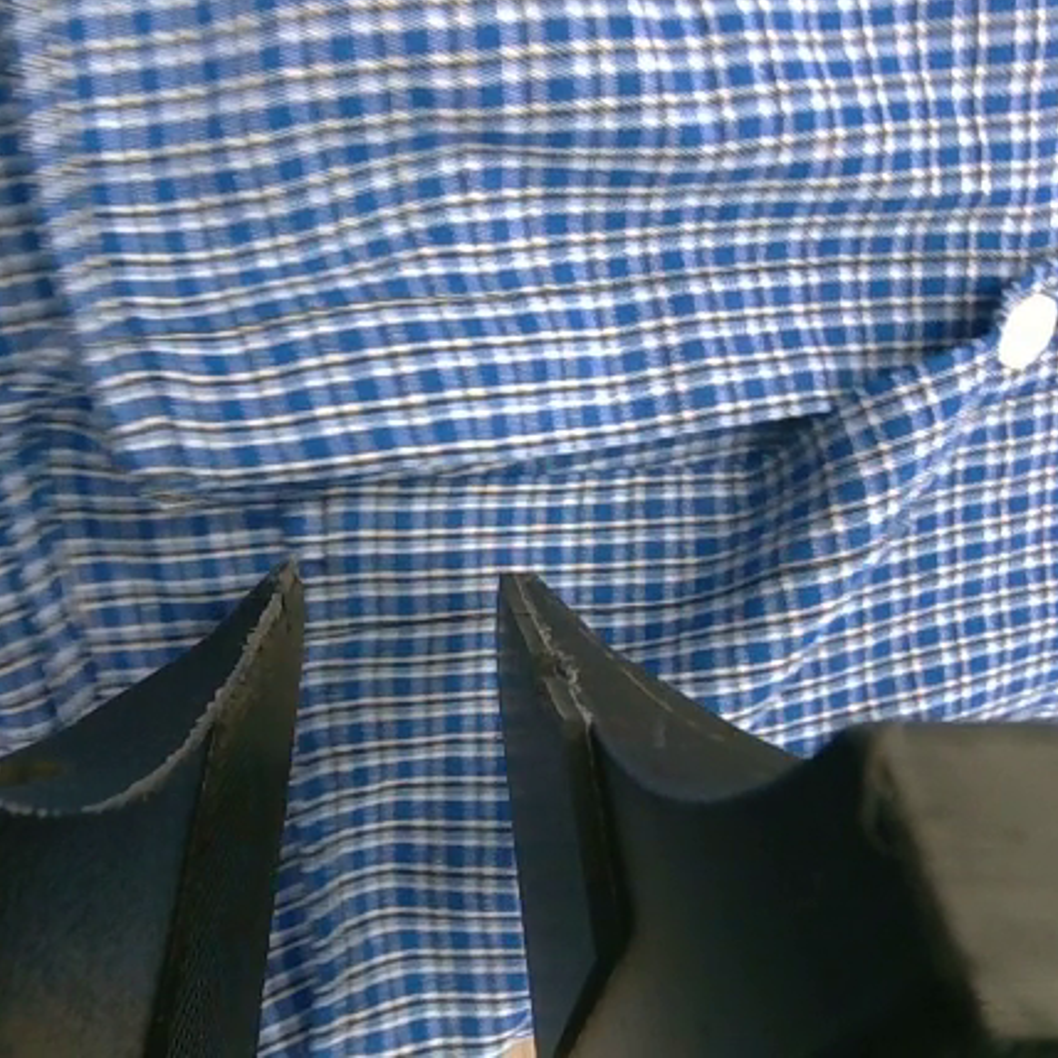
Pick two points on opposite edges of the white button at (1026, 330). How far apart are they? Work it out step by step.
Actual size ≈ 1.3 cm
Edge pixels: (1008, 367), (1046, 292)
Size in the image = sqrt((1046 - 1008)^2 + (367 - 292)^2) = 84 px
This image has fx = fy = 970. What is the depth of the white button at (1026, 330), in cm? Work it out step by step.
Depth = focal length * actual size / size in the image = 970 * 1.3 / 84 = 15.0 cm
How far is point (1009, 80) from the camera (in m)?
0.148
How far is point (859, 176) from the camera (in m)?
0.146
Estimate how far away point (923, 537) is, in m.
0.172
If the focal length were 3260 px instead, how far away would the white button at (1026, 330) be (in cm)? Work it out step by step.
Depth = focal length * actual size / size in the image = 3260 * 1.3 / 84 = 50.5 cm
